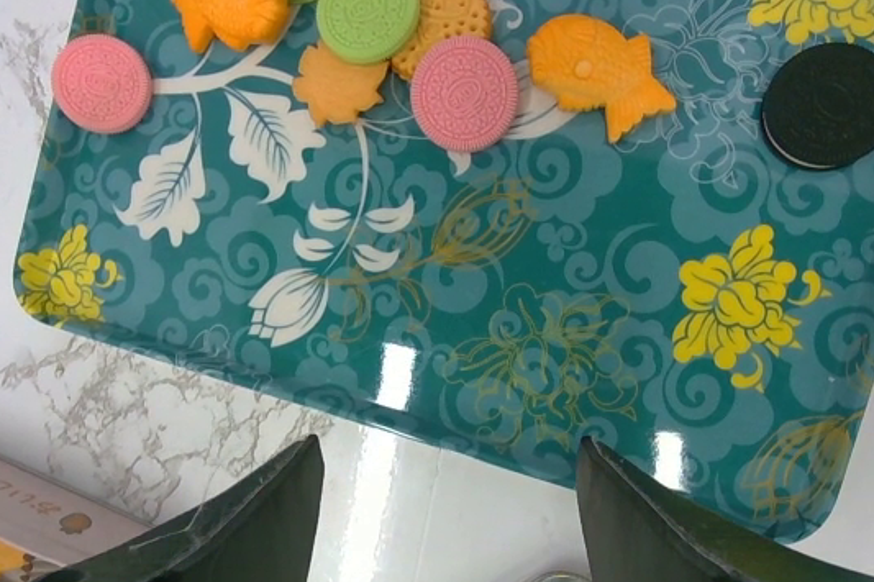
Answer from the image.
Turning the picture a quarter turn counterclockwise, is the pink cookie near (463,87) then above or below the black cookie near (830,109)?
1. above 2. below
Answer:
2.
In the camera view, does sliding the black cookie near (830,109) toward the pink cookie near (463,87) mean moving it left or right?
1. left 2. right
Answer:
1.
